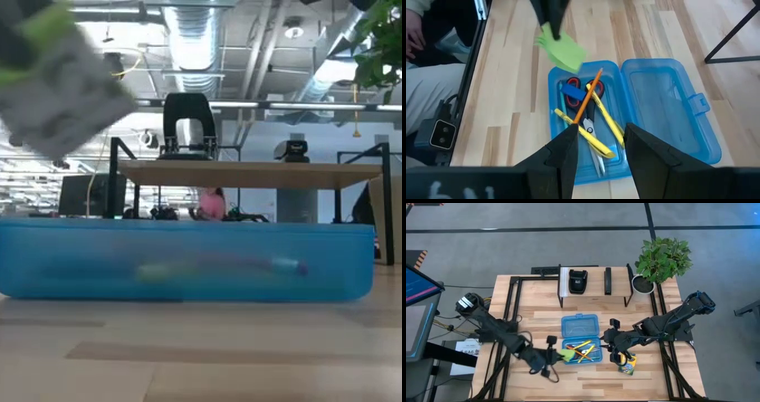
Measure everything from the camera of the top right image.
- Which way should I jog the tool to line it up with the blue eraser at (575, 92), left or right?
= left
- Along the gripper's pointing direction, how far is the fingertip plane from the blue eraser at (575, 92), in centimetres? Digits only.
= 23.7
